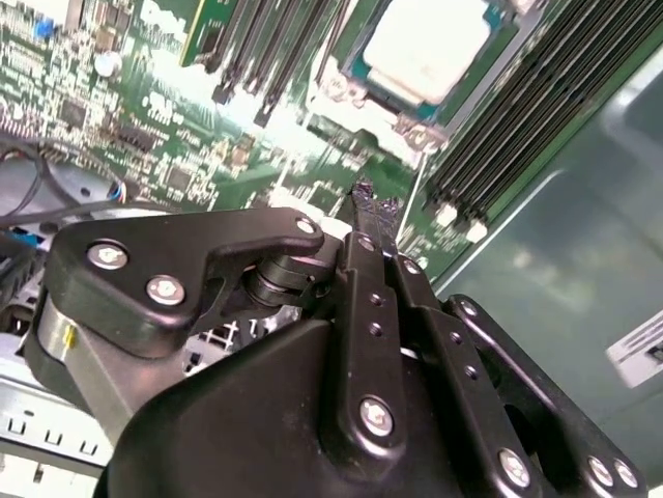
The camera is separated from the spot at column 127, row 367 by 0.067 meters.
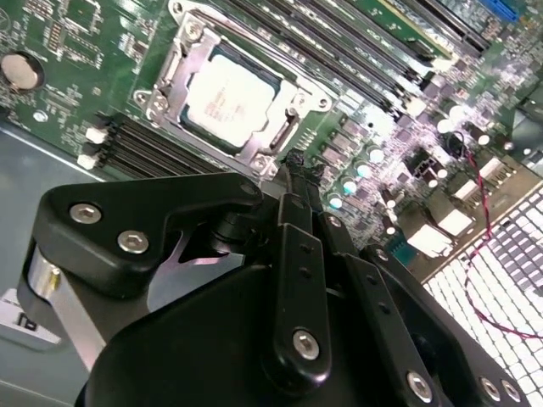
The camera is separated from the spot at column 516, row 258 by 0.172 meters.
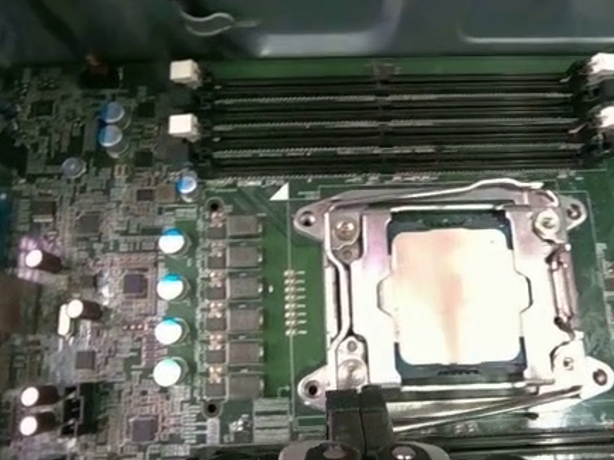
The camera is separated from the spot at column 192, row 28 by 0.189 meters.
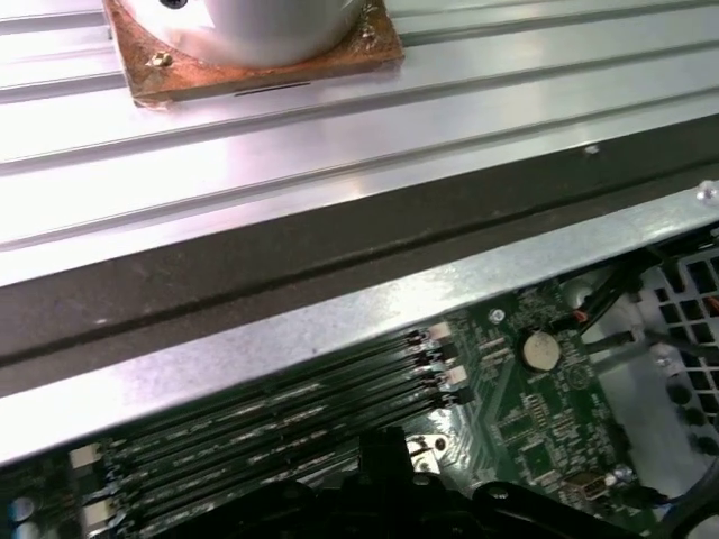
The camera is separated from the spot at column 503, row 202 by 0.065 meters.
